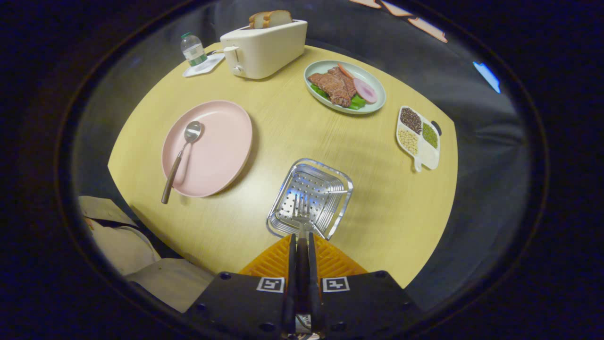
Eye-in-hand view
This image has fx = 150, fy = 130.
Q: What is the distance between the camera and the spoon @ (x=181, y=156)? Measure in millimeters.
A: Approximately 241 mm.
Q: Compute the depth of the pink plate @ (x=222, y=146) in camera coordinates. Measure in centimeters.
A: Approximately 26.6 cm.
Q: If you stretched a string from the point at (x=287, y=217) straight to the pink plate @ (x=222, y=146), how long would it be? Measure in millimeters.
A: Approximately 199 mm.
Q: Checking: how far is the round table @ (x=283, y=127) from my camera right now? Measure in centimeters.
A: Approximately 29.2 cm.
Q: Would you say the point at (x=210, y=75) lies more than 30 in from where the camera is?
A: No.
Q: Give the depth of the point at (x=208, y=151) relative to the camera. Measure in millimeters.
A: Approximately 262 mm.
